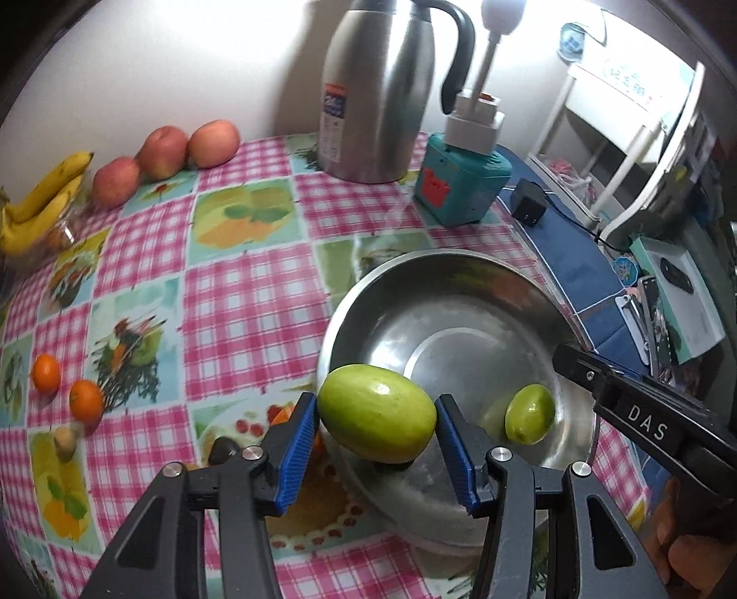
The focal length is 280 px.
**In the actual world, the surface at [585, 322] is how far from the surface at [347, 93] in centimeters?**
That's roughly 36.8 cm.

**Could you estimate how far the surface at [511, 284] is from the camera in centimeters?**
It's 23.7 cm away.

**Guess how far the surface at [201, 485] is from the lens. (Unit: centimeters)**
About 6.3 cm.

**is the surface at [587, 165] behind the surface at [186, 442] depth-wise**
yep

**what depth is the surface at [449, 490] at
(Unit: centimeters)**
Estimated at 17.0 cm.

